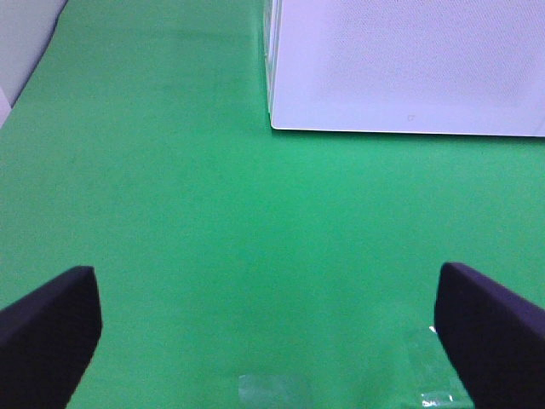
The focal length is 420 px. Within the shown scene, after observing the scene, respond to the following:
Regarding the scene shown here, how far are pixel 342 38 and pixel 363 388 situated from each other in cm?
31.8

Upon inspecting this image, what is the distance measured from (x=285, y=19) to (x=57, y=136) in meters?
0.306

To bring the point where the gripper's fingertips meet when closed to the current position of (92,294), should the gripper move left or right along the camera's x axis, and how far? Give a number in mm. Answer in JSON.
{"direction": "left", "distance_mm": 48}

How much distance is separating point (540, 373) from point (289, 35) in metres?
0.386

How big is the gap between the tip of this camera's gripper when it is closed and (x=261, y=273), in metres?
0.281

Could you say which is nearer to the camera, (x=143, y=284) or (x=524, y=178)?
(x=143, y=284)

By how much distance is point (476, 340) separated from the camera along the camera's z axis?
102 millimetres

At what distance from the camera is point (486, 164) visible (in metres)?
0.498

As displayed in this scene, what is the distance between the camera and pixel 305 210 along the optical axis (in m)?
0.447

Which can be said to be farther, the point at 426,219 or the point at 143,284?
the point at 426,219

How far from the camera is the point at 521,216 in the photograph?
1.473 ft

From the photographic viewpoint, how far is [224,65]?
2.017 feet

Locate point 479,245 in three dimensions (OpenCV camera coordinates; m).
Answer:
(0.208, 0.060, 0.423)

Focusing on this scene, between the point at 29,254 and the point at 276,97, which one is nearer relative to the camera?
the point at 29,254

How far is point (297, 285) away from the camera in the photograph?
0.389 metres

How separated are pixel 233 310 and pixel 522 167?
0.373m

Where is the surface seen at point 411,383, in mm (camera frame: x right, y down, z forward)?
(112, 158, 338)

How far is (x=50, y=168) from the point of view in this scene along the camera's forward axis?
1.560ft

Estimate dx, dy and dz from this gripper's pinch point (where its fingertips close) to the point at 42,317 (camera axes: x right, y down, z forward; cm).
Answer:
(-4.9, -0.3, -2.9)

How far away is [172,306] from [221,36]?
1.473 feet

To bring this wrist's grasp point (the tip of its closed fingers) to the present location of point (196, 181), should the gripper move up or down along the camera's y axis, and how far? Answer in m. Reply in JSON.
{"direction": "up", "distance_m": 0.036}

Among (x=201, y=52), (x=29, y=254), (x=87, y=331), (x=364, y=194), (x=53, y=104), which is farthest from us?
(x=201, y=52)

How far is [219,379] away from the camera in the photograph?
13.17 inches

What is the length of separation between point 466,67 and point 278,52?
201mm

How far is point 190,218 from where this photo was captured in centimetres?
43.6

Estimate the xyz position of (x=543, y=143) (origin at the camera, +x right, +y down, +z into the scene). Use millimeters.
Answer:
(337, -52, 524)

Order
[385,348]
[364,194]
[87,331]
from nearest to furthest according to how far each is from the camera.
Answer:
[87,331]
[385,348]
[364,194]
